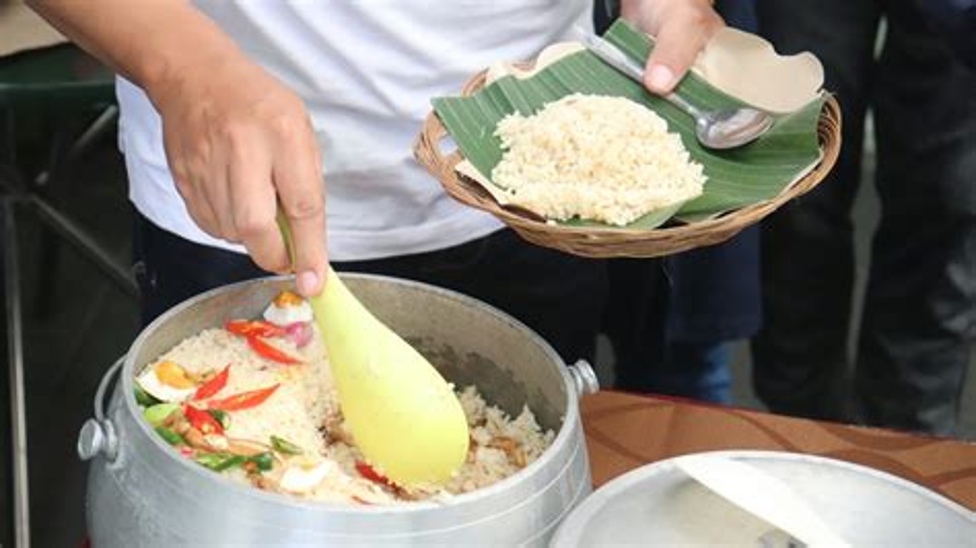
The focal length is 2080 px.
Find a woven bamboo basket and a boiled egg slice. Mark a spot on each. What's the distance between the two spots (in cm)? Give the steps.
Woven bamboo basket: pixel (608, 233), depth ≈ 135.3 cm
Boiled egg slice: pixel (167, 382), depth ≈ 126.9 cm
Offset across the image ≈ 28.8 cm
Depth offset = 135.3 − 126.9 = 8.4 cm
Straight-line distance = √(offset across the image² + depth offset²) = √(28.8² + 8.4²) = 30.0 cm
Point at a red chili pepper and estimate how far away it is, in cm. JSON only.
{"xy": [244, 400], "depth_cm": 129.1}
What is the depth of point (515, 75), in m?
1.567
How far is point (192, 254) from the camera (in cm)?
160.0
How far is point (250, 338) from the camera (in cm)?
132.4
